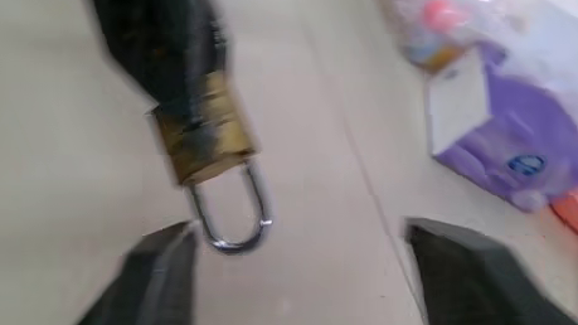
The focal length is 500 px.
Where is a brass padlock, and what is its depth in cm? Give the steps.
Position in the image: (205, 151)
Opposite edges: (178, 182), (254, 152)
Apparent size = √((254 − 178)² + (182 − 152)²) = 82 px
True size ≈ 2.3 cm
Distance from the camera = focal length × true size / apparent size = 500 × 2.3 / 82 = 14.0 cm
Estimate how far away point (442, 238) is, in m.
0.085
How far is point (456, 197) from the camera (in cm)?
40.9
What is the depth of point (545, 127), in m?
0.366
